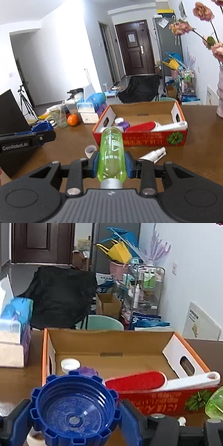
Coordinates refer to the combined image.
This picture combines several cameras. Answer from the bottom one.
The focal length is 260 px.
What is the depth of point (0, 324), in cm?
51.2
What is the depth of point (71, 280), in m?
1.807
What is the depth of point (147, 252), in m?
2.548
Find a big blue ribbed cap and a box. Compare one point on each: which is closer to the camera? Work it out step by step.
Big blue ribbed cap: at (73, 411), depth ≈ 15.1 cm
Box: at (113, 347), depth ≈ 63.1 cm
Comparison: 15.1 < 63.1
Answer: big blue ribbed cap
